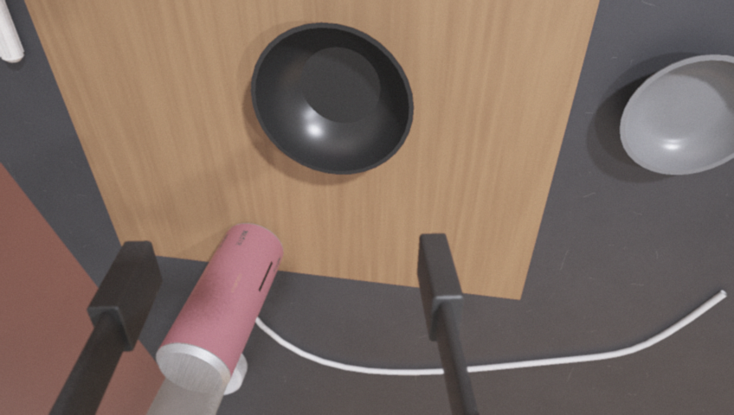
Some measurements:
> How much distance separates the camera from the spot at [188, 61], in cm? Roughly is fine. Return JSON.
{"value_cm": 36}
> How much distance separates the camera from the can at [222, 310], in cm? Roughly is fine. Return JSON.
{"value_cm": 37}
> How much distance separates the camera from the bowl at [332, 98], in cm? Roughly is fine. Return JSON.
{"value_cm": 36}
